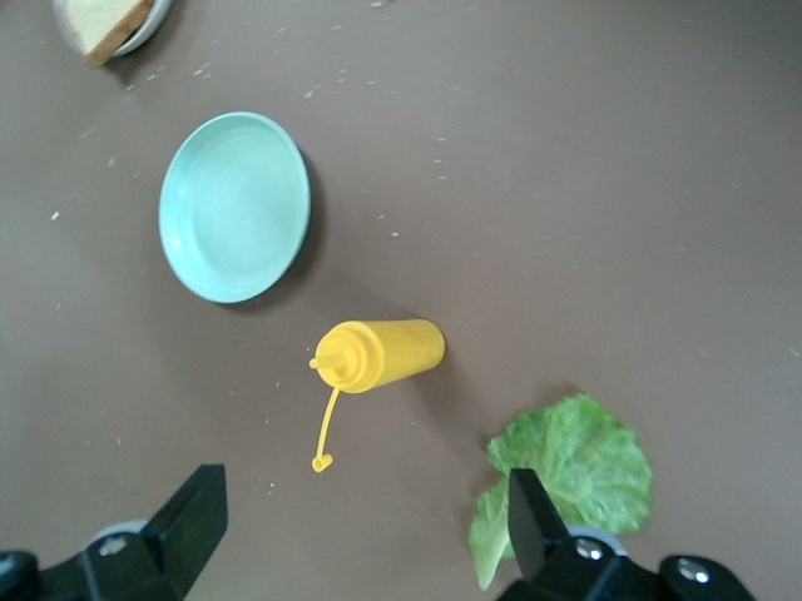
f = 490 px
Query: If image x increased to the left instead, would the x of the yellow squeeze bottle at column 364, row 356 minus the x of the green lettuce leaf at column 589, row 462 be positive or negative?
Result: positive
Query: Is a leftward move in the image the correct choice for getting from the yellow squeeze bottle at column 364, row 356 to the green lettuce leaf?
Result: no
Query: If this photo were turned upside down, which would then appear lower in it: the green lettuce leaf or the yellow squeeze bottle at column 364, row 356?
Result: the yellow squeeze bottle
Query: If the image were cropped to keep only x < width / 2, would the mint-green plate at column 234, row 203 be cut out?
Result: no
